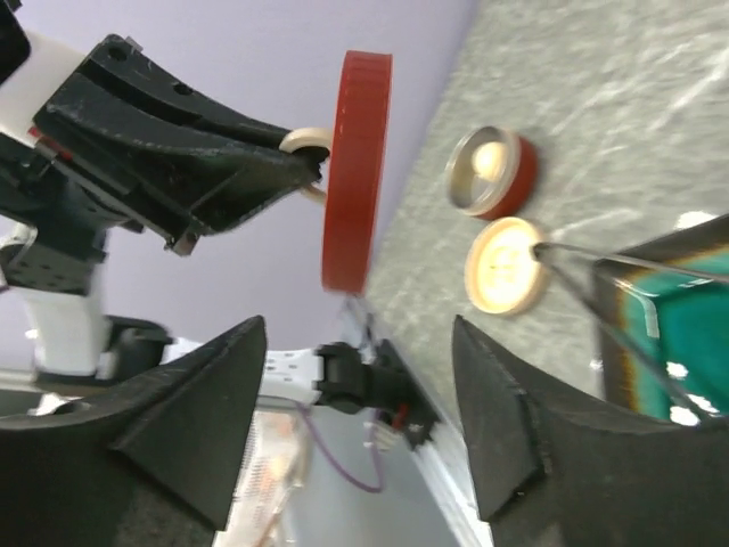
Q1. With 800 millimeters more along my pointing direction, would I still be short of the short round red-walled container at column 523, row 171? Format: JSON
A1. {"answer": false}

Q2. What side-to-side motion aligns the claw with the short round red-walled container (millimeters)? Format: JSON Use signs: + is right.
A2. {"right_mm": 179}

